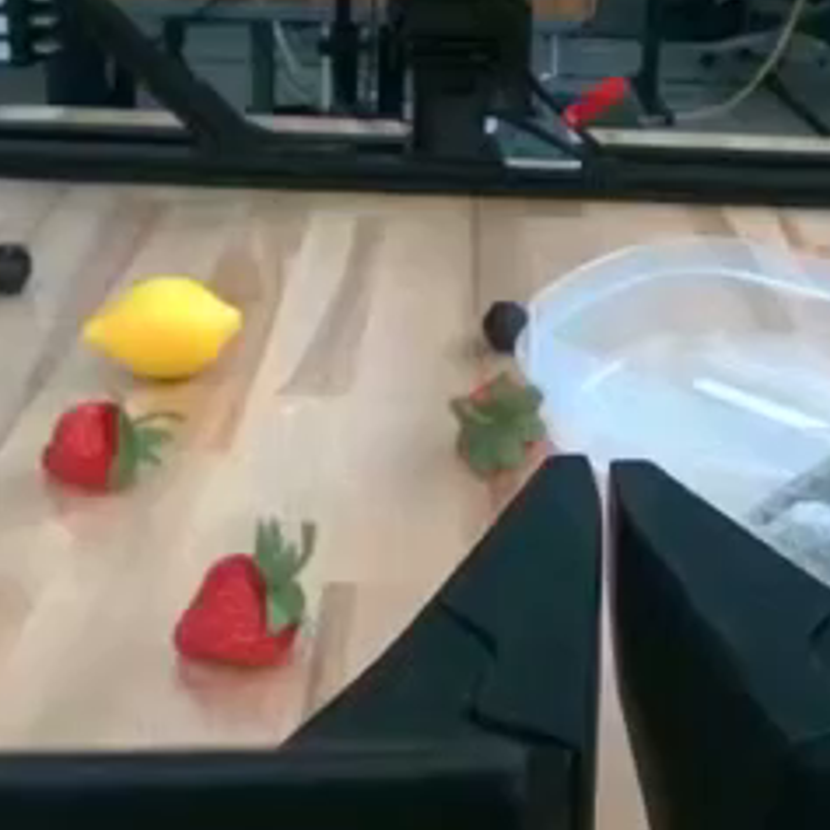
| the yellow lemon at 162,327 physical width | 1.9 in |
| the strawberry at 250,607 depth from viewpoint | 12.7 in |
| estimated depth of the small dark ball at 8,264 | 21.9 in |
